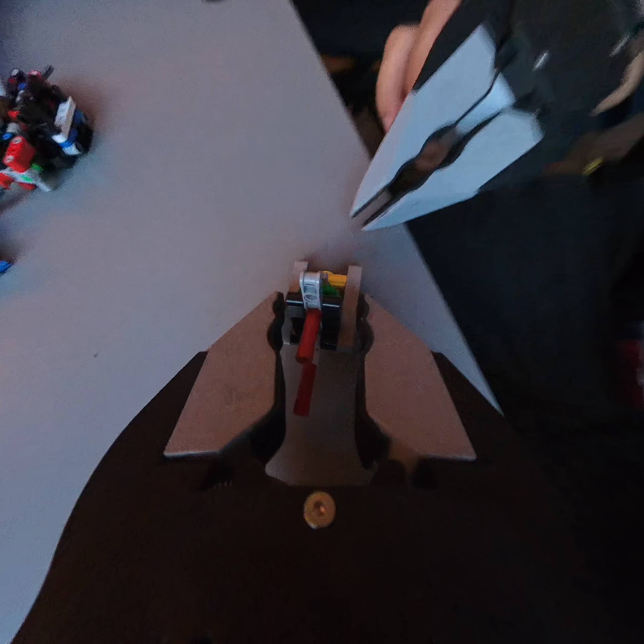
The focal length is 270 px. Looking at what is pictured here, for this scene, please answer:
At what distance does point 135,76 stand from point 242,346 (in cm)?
28.9

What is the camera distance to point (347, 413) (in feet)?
0.476

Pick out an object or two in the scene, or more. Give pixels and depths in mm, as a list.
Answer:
- small toy-brick assembly (310, 289): 123 mm
- red axle (308, 334): 119 mm
- grey table (174, 209): 188 mm

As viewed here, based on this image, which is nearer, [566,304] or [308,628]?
[308,628]

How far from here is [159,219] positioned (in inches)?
7.32

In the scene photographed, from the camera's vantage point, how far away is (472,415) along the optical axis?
0.072 m

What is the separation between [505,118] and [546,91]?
0.070ft

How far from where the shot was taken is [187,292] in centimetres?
16.9

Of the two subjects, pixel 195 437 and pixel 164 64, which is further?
pixel 164 64

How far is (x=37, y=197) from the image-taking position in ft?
0.635

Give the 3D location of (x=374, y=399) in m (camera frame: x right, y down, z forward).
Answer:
(0.015, 0.022, 0.076)

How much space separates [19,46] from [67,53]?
0.049 meters

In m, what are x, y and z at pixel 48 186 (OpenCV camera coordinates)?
(-0.193, -0.095, 0.190)

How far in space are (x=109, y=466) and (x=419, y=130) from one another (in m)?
0.180

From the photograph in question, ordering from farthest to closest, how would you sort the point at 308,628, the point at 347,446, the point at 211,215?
the point at 211,215
the point at 347,446
the point at 308,628

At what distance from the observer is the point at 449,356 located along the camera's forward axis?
153 millimetres

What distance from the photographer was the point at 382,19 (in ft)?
0.873

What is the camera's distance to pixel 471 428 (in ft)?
0.225
